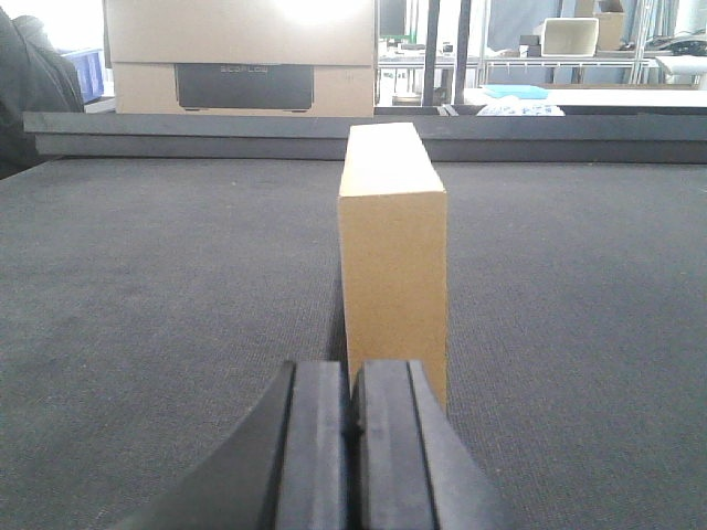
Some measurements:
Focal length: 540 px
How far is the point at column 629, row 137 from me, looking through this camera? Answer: Around 96.2 cm.
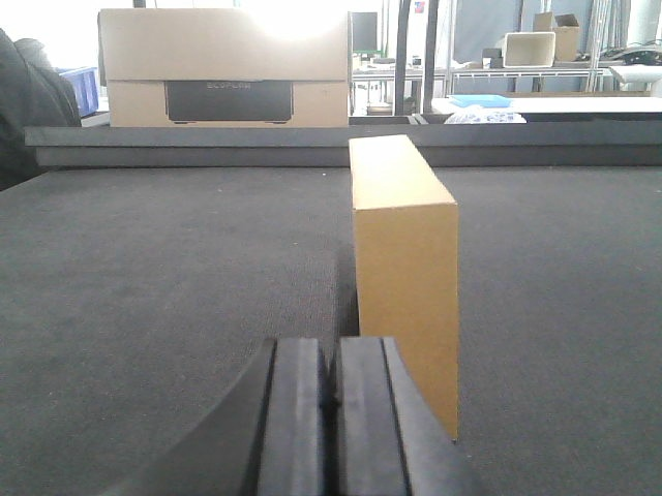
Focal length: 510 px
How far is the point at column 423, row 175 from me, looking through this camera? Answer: Around 31.8 cm.
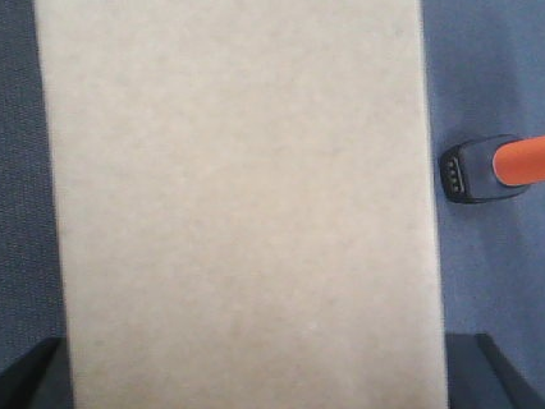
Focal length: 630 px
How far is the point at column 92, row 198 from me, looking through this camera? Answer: Around 7.5 cm.
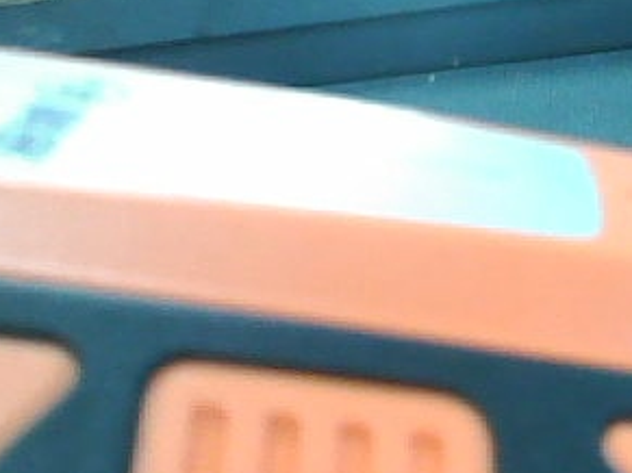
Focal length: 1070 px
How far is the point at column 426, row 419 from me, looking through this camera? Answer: Around 6.3 cm.
